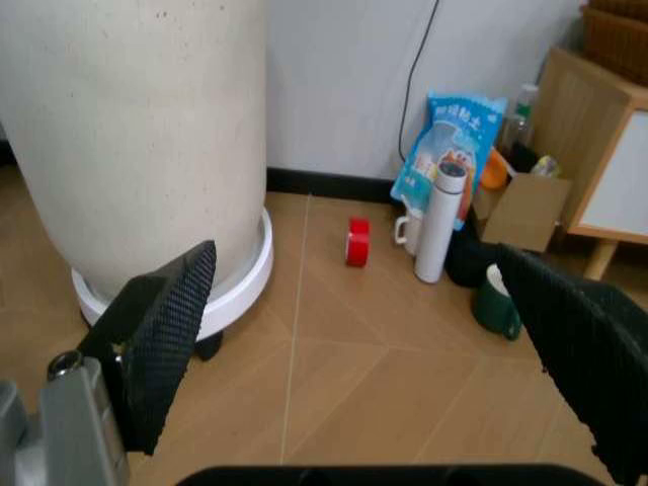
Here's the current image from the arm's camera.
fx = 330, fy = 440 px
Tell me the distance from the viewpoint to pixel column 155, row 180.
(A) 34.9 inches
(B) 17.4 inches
B
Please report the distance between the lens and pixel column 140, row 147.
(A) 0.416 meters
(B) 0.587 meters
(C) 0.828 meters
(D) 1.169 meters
A
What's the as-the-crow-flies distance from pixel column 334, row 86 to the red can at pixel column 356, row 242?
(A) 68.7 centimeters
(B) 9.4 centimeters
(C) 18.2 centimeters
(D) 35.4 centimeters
D
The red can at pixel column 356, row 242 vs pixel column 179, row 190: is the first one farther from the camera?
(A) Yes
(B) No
A
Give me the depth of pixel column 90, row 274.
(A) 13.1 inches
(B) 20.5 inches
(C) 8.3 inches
B
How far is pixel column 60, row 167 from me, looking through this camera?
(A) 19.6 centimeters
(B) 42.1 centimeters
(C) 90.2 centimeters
B
